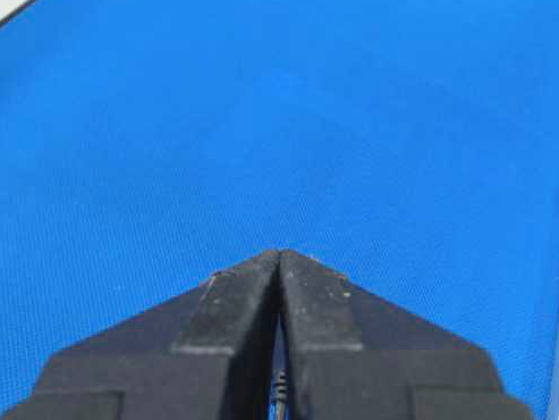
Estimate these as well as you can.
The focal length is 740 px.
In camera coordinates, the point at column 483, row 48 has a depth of 38 cm.
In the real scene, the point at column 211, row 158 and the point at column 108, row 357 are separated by 21 cm, point to point.
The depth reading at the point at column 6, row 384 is 21 cm.
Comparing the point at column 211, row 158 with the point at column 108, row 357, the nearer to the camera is the point at column 108, row 357.
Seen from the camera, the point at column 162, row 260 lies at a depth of 25 cm.
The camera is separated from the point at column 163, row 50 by 32 cm.
